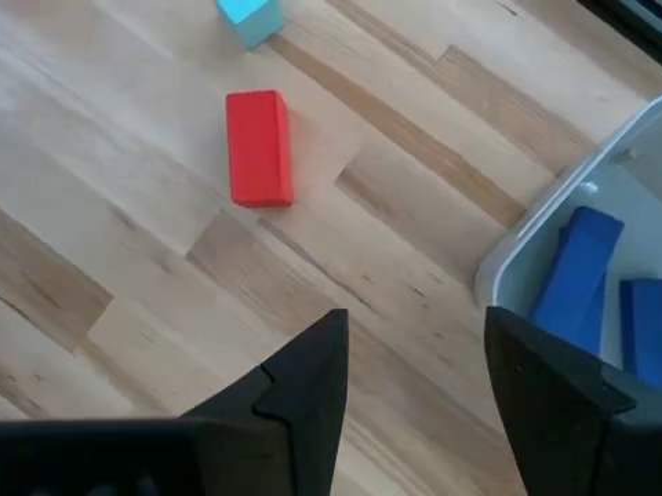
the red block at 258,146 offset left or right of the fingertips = Left by 7.8 cm
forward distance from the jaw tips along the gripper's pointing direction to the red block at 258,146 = 15.3 cm
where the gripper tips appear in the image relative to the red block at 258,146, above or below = Below
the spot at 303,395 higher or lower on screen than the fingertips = Lower
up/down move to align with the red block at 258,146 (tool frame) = Up by 2.3 cm
